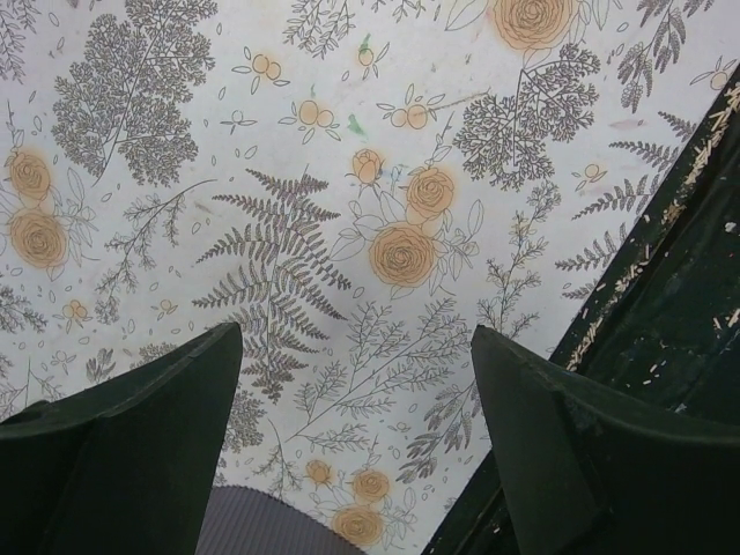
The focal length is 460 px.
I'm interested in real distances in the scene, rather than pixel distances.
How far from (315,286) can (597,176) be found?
0.176 m

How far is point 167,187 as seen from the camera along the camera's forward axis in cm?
27.7

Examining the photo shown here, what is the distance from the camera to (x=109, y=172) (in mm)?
277

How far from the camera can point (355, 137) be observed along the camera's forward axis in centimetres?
25.8

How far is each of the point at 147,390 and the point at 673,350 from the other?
1.014 feet

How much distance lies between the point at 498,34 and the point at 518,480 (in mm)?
221

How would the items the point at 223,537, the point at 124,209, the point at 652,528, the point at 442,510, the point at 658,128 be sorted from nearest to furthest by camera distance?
the point at 652,528
the point at 658,128
the point at 124,209
the point at 223,537
the point at 442,510

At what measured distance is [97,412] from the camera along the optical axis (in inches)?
3.00

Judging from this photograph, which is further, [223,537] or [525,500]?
[223,537]

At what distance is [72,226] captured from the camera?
0.290m

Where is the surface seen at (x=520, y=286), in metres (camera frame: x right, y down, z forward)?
(0.097, 0.003, 0.276)

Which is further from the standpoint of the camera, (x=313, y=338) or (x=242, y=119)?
(x=313, y=338)

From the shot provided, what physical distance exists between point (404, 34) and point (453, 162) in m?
0.073

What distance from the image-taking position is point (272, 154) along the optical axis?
265mm

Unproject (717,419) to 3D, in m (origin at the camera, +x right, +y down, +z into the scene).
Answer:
(0.232, 0.089, 0.291)

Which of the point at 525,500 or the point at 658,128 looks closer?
the point at 525,500

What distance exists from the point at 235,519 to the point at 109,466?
0.948 ft

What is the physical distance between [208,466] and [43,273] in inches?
10.10

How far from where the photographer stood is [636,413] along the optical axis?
0.078 m

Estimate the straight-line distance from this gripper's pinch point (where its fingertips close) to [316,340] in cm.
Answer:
15.4

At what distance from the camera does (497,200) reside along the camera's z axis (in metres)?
0.261

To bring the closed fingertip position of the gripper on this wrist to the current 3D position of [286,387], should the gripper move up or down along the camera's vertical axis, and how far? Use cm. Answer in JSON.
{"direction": "down", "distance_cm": 5.5}

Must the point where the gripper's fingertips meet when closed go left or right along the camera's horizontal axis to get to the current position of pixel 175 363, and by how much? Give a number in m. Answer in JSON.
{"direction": "left", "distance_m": 0.041}

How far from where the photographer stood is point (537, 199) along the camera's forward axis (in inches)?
10.20

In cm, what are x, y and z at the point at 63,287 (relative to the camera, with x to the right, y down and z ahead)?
(-20.2, 0.4, 30.4)

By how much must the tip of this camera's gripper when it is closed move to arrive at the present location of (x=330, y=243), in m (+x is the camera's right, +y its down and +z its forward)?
(-0.017, -0.041, 0.129)

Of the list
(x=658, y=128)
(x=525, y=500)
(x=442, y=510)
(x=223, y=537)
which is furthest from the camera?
(x=442, y=510)
